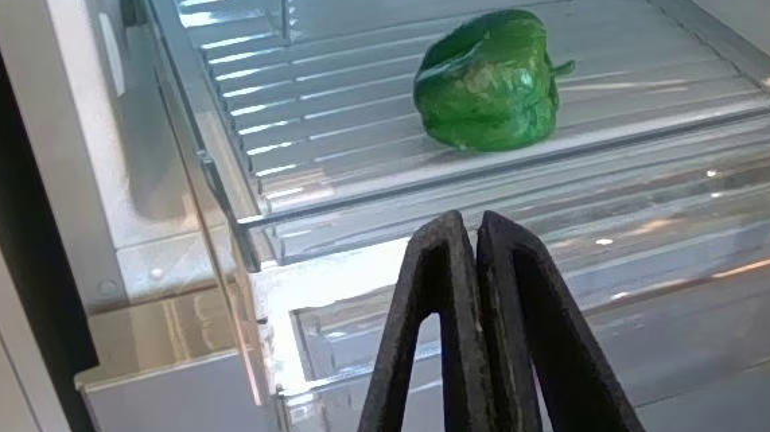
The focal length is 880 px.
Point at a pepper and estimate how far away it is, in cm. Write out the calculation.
Position in the image: (489, 74)
Edges: (470, 149), (514, 10)
Apparent size = √((514 − 470)² + (149 − 10)²) = 146 px
True size ≈ 8.5 cm
Distance = focal length × true size ÷ apparent size = 880 × 8.5 ÷ 146 = 51.2 cm
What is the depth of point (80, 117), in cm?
46.6
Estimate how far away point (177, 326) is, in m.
0.53
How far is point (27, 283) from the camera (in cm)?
55.0
